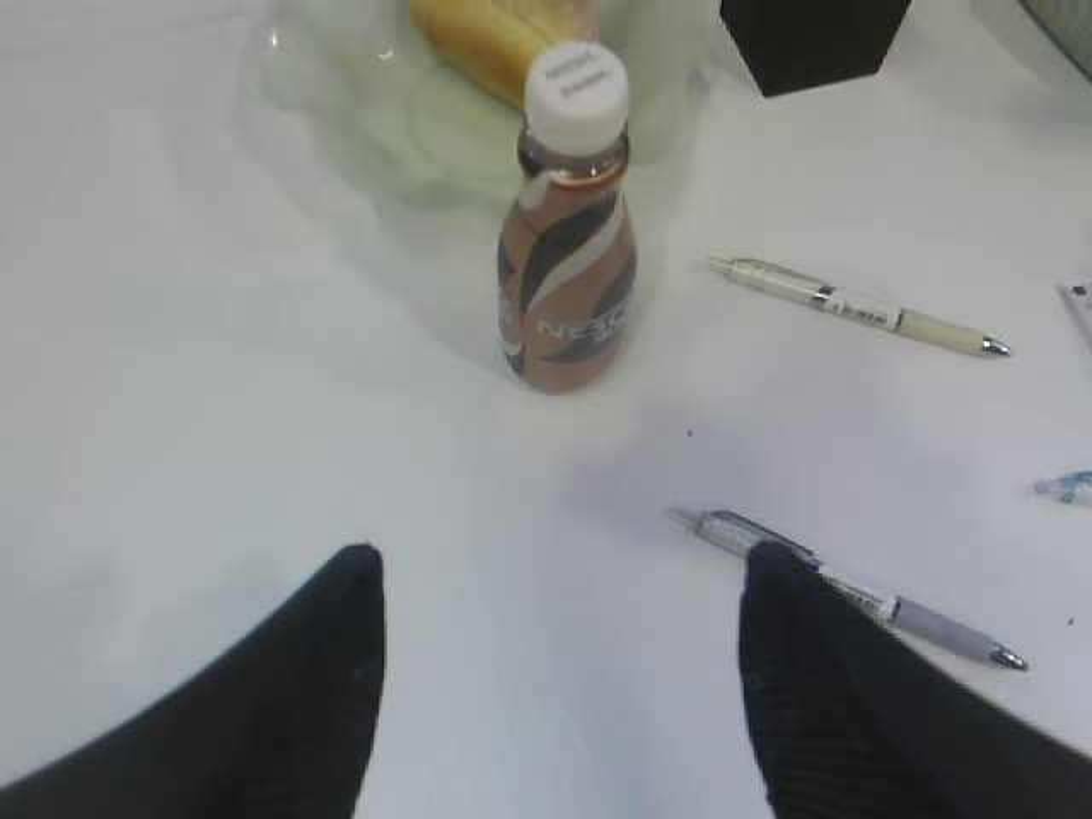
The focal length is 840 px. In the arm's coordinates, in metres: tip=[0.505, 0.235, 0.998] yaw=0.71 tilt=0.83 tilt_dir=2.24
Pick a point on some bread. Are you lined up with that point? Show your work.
Bread: pixel (487, 38)
Going straight down, the gripper lands at: (525, 727)
Offset right in the picture ≈ -0.027 m
Offset up in the picture ≈ 0.316 m
Picture right, in the arm's axes = (cos(yaw), sin(yaw)) = (cos(0.71), sin(0.71)) = (0.758, 0.652)
Picture up, in the arm's axes = (-sin(yaw), cos(yaw)) = (-0.652, 0.758)
Move = offset right × picture right + offset up × picture up = -0.027 × (0.758, 0.652) + 0.316 × (-0.652, 0.758) = (-0.226, 0.222) m
Goal = tip + move = (0.505, 0.235) + (-0.226, 0.222) = (0.279, 0.457) m
Length of the move = √((-0.226)² + 0.222²) = 0.317 m
Lined up (within 0.02 m)? 0.317 ≥ 0.02, so no
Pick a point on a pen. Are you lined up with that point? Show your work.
Pen: pixel (888, 604)
Going straight down, the gripper lands at: (525, 727)
Offset right in the picture ≈ 0.146 m
Offset up in the picture ≈ 0.047 m
Picture right, in the arm's axes = (cos(yaw), sin(yaw)) = (cos(0.71), sin(0.71)) = (0.758, 0.652)
Picture up, in the arm's axes = (-sin(yaw), cos(yaw)) = (-0.652, 0.758)
Move = offset right × picture right + offset up × picture up = 0.146 × (0.758, 0.652) + 0.047 × (-0.652, 0.758) = (0.080, 0.131) m
Goal = tip + move = (0.505, 0.235) + (0.080, 0.131) = (0.585, 0.366) m
Length of the move = √(0.080² + 0.131²) = 0.153 m
Lined up (within 0.02 m)? 0.153 ≥ 0.02, so no
